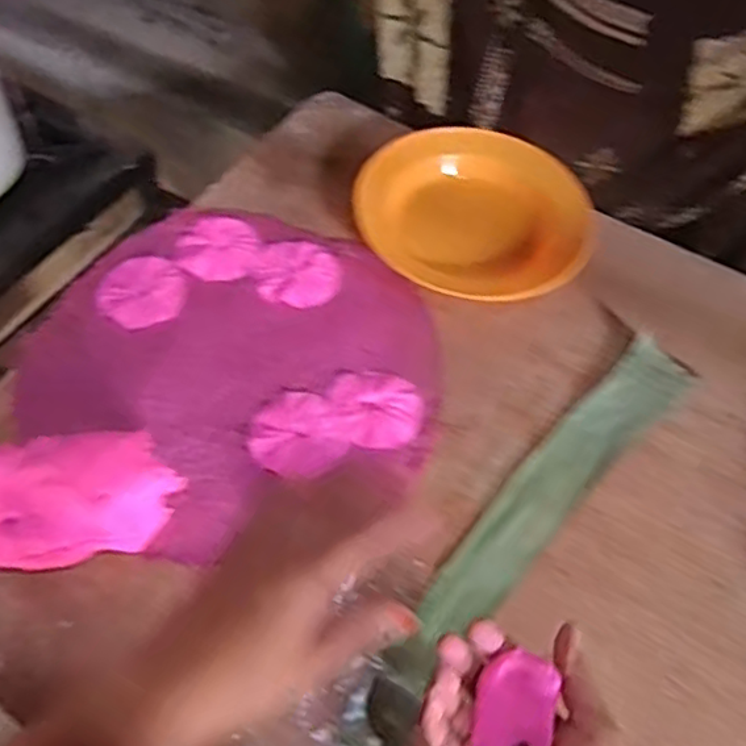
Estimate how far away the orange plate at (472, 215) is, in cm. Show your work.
Edges: (352, 215), (594, 215)
True size ≈ 23.6 cm
Apparent size = 594 - 352 = 242 px
Focal length ≈ 740 px
Depth = focal length * true size / apparent size = 740 * 23.6 / 242 = 72.2 cm
